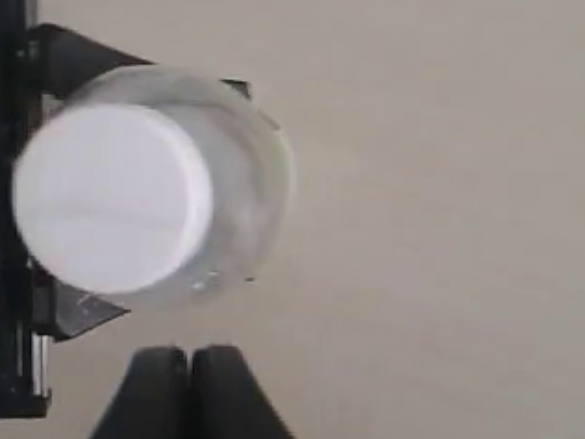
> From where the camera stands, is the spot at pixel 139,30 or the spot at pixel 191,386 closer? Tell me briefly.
The spot at pixel 191,386 sits closer.
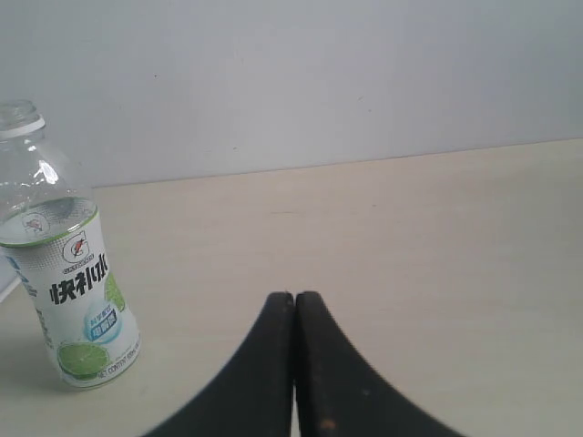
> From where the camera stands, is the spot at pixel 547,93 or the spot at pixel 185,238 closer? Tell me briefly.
The spot at pixel 185,238 sits closer.
